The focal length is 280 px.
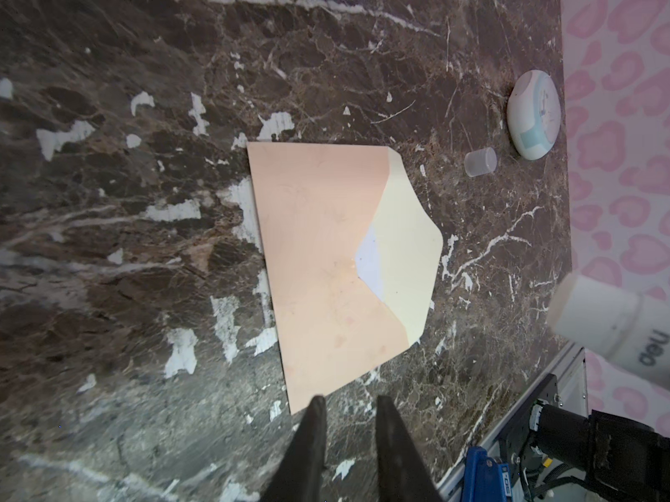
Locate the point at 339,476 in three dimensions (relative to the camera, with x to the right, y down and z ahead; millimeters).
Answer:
(4, 155, 207)

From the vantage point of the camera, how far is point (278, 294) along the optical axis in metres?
0.176

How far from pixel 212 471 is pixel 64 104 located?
0.590 feet

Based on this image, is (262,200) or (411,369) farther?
(411,369)

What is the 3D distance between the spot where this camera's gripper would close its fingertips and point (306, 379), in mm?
100

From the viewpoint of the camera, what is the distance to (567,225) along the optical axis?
0.527 m

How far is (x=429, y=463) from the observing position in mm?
268

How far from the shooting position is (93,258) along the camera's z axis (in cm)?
13.0

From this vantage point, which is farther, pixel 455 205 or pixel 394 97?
pixel 455 205

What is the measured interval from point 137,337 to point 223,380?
4.9 cm

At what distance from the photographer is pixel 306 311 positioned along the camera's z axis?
182 mm

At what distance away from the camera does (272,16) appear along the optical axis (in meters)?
0.178

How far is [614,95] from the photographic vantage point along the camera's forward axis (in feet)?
1.677

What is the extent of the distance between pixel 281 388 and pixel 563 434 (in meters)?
0.399

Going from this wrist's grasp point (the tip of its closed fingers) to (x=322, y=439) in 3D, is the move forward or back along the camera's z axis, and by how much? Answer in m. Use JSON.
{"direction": "back", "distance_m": 0.017}

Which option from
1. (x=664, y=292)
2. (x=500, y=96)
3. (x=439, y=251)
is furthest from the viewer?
(x=664, y=292)

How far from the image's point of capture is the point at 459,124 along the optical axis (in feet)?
0.992

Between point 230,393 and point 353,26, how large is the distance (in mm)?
254

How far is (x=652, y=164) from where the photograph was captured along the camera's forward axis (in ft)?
1.587

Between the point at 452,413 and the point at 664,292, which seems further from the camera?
the point at 664,292

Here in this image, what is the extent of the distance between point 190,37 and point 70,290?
0.129m

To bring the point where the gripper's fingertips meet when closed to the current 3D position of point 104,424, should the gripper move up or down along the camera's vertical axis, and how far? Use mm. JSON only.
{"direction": "down", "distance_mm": 22}

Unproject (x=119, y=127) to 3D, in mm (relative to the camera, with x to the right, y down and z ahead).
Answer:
(-99, -53, 135)

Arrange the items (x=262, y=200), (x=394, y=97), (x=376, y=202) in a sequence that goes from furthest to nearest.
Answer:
1. (x=394, y=97)
2. (x=376, y=202)
3. (x=262, y=200)

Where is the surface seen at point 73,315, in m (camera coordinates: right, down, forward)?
(-0.111, 0.026, 0.126)

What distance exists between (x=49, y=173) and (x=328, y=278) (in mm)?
140

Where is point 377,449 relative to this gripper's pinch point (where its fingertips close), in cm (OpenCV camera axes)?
(0.8, 0.4, -1.1)
